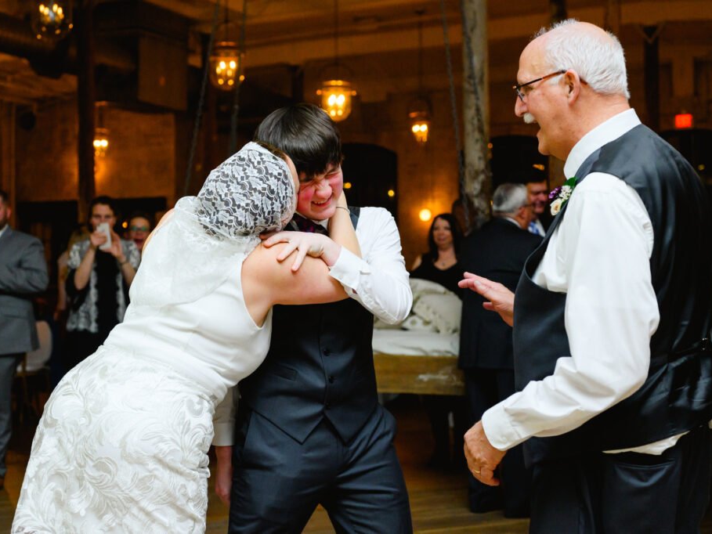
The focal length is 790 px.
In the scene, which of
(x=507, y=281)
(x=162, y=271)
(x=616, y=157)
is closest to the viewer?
(x=616, y=157)

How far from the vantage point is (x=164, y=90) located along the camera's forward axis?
1053 centimetres

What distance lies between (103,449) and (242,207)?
574mm

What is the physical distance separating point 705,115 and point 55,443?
11355 mm

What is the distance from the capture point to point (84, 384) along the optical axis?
5.62 feet

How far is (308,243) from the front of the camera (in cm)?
169

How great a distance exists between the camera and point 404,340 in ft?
15.7

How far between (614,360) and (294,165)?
80 centimetres

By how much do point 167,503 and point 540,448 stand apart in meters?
0.78

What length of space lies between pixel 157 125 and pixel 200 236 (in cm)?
1167

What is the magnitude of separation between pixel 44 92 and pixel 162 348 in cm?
1404

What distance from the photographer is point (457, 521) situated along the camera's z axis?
4.18 metres

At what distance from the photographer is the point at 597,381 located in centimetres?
140

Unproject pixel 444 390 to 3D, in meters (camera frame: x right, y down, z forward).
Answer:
(0.52, 0.73, 4.70)

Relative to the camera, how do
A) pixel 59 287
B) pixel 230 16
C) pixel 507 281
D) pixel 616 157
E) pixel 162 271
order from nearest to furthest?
pixel 616 157 < pixel 162 271 < pixel 507 281 < pixel 59 287 < pixel 230 16

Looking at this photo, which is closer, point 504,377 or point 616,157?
point 616,157

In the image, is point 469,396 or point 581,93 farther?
point 469,396

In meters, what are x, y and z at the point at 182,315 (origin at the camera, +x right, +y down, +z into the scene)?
(-0.38, 0.10, 1.70)

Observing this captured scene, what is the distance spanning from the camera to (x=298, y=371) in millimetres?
1876

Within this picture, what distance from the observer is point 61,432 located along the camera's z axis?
66.6 inches

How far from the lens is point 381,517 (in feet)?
6.27

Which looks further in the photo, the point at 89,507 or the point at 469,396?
the point at 469,396

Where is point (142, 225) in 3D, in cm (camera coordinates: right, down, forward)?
(-169, -33, 622)
